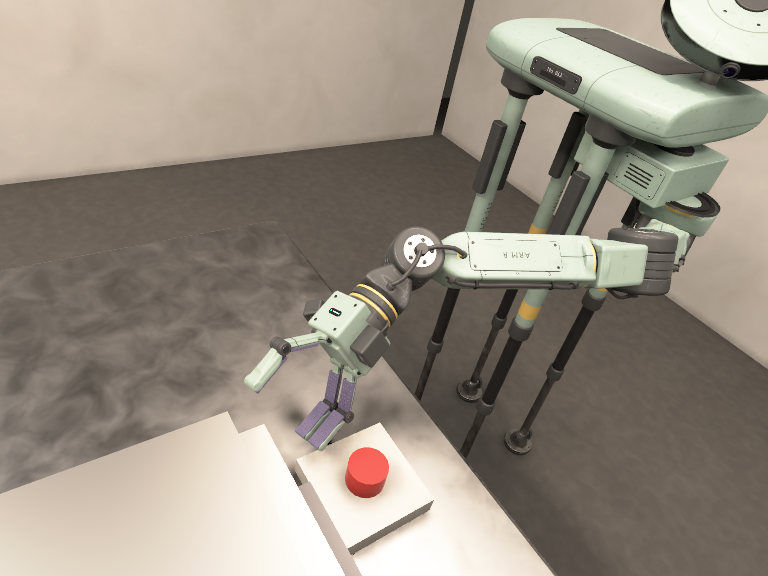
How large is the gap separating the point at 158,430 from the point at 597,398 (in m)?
1.829

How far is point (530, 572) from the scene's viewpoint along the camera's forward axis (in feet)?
1.974

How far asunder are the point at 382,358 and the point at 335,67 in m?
2.654

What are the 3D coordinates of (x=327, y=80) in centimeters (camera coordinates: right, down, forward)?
(-32.9, -120.8, 308.8)

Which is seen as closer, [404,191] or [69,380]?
[69,380]

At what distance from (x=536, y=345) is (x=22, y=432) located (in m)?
1.960

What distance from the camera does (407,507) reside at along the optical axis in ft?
2.001

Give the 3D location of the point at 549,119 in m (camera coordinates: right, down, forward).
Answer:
(0.954, -0.971, 3.057)

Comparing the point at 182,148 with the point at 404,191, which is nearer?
the point at 182,148

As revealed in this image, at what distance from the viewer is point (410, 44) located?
3.246 m

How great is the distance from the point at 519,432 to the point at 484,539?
1.240 meters

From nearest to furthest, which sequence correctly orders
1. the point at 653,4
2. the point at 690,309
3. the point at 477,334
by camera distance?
the point at 477,334, the point at 653,4, the point at 690,309

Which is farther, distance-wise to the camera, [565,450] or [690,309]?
[690,309]

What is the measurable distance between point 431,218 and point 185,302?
2.199 metres

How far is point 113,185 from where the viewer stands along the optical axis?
2.644 m

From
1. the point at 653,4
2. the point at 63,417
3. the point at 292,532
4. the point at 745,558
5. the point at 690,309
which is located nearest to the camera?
the point at 292,532

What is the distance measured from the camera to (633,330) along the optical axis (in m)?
2.456

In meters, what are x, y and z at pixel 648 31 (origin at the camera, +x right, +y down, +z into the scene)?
(1.240, -1.202, 2.486)

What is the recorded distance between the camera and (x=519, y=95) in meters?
1.104

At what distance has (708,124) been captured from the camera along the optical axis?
3.012 feet

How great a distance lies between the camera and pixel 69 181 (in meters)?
2.606

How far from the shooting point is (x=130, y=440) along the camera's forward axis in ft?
2.107

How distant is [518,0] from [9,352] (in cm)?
317.0
